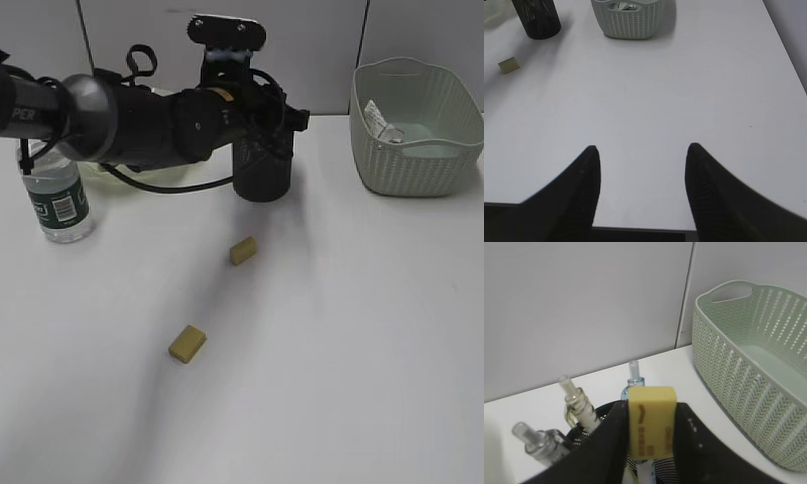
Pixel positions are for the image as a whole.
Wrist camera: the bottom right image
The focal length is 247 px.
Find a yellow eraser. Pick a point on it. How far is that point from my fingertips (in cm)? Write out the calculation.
Where the fingertips would meet: pixel (650, 419), depth ~ 12.0 cm
Yellow eraser: pixel (650, 420), depth ~ 10.7 cm
Forward = object depth - fingertip depth = 10.7 - 12.0 = -1.3 cm
Right of the fingertips ~ 0.0 cm
Down from the fingertips ~ -0.3 cm
Distance = sqrt(forward**2 + right**2 + down**2) = sqrt((-1.3)**2 + 0.0**2 + (-0.3)**2) = 1.3 cm
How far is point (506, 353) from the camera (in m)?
0.249
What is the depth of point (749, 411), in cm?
23.3
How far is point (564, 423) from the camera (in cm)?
25.5
